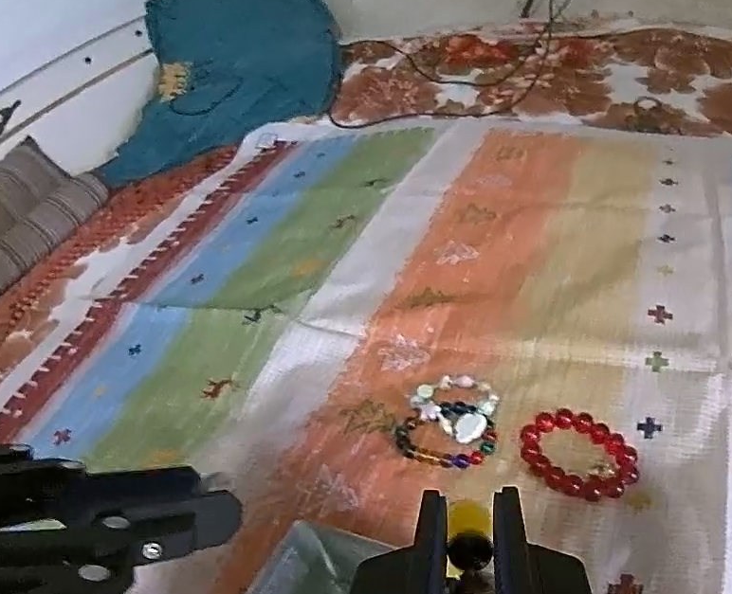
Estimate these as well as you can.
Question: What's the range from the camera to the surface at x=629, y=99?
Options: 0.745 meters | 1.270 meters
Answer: 0.745 meters

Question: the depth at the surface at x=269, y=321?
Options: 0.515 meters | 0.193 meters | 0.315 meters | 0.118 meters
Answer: 0.515 meters

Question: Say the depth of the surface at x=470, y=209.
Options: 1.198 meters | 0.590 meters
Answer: 0.590 meters

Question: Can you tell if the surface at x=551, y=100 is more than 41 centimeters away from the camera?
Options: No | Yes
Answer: Yes

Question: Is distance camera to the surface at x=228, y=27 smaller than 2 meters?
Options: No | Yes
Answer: Yes

